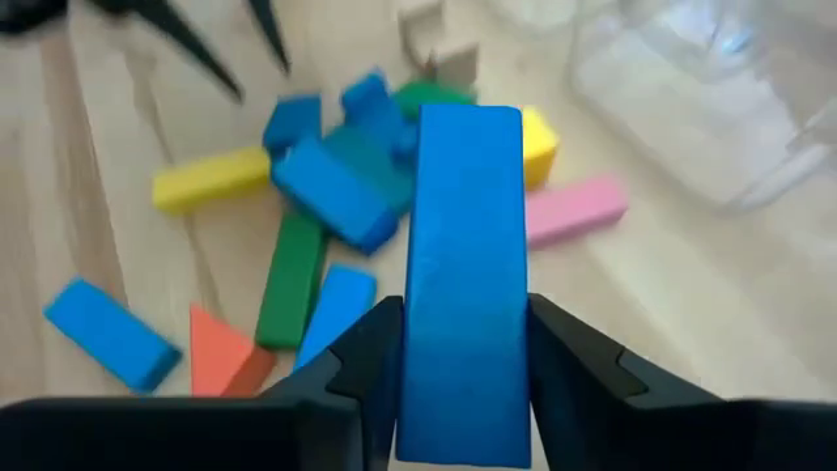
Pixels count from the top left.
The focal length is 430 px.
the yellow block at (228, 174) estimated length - 7 centimeters
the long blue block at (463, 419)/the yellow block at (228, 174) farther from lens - the yellow block
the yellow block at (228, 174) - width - 3 centimeters
